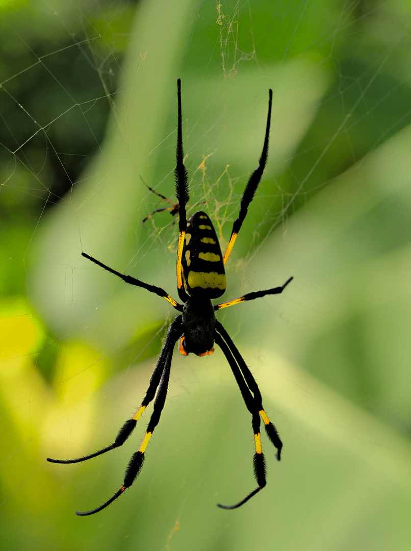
width check, the spider @ (196, 323) vs 0.02 m: is it wider
Yes or no? yes
Okay, and how long is the spider @ (196, 323)? (Unit: m) 0.100
Could you estimate how far the spider @ (196, 323) is from the camera? (Unit: m) 0.106
